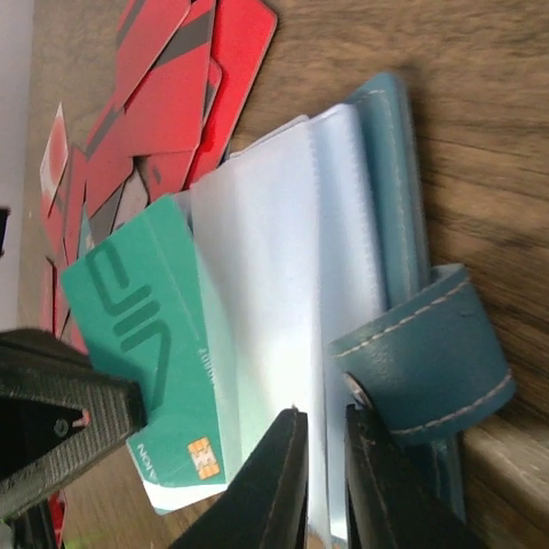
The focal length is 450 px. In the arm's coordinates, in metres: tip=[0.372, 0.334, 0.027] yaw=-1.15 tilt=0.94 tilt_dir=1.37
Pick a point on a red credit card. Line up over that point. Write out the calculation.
Red credit card: at (244, 22)
Spot straight below the gripper: (327, 435)
Offset right in the image ~ -0.047 m
Offset up in the image ~ 0.116 m
Image right, in the arm's axes = (cos(yaw), sin(yaw)) = (cos(-1.15), sin(-1.15)) = (0.408, -0.913)
Image up, in the arm's axes = (-sin(yaw), cos(yaw)) = (0.913, 0.408)
Move = offset right * image right + offset up * image up = -0.047 * (0.408, -0.913) + 0.116 * (0.913, 0.408) = (0.087, 0.090) m
Goal = tip + move = (0.372, 0.334) + (0.087, 0.090) = (0.459, 0.424) m
Distance to move = sqrt(0.087**2 + 0.090**2) = 0.125 m
Lined up before the move (within 0.02 m)? 0.125 >= 0.02, so no
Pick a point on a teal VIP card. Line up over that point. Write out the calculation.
Teal VIP card: at (132, 292)
Spot straight below the gripper: (327, 435)
Offset right in the image ~ -0.071 m
Offset up in the image ~ 0.031 m
Image right, in the arm's axes = (cos(yaw), sin(yaw)) = (cos(-1.15), sin(-1.15)) = (0.408, -0.913)
Image up, in the arm's axes = (-sin(yaw), cos(yaw)) = (0.913, 0.408)
Move = offset right * image right + offset up * image up = -0.071 * (0.408, -0.913) + 0.031 * (0.913, 0.408) = (-0.001, 0.077) m
Goal = tip + move = (0.372, 0.334) + (-0.001, 0.077) = (0.371, 0.411) m
Distance to move = sqrt((-0.001)**2 + 0.077**2) = 0.077 m
Lined up before the move (within 0.02 m)? 0.077 >= 0.02, so no
